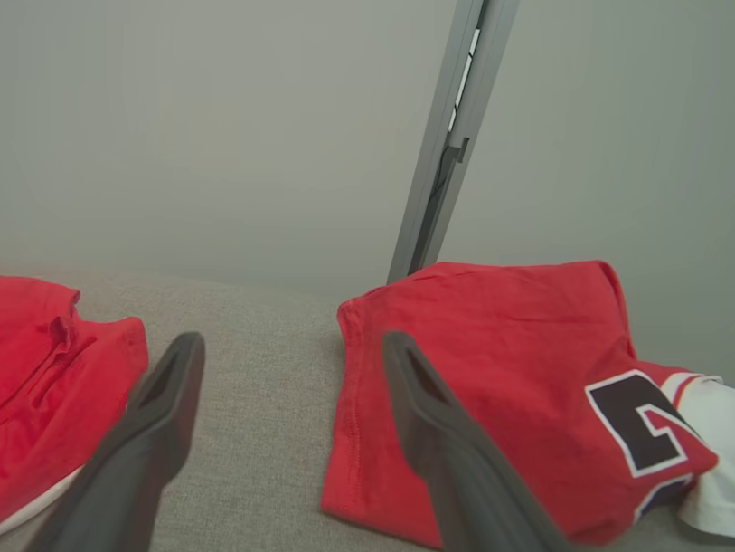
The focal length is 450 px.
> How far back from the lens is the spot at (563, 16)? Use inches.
The spot at (563, 16) sits about 23.5 inches away.
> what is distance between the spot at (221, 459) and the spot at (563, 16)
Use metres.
It comes to 0.647 metres.
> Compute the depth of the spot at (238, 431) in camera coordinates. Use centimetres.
The depth is 24.7 centimetres.
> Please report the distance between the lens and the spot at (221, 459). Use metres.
I'd estimate 0.227 metres.
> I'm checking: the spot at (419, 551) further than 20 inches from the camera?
nope
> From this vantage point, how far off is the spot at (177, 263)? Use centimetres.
I'd say 68.8 centimetres.
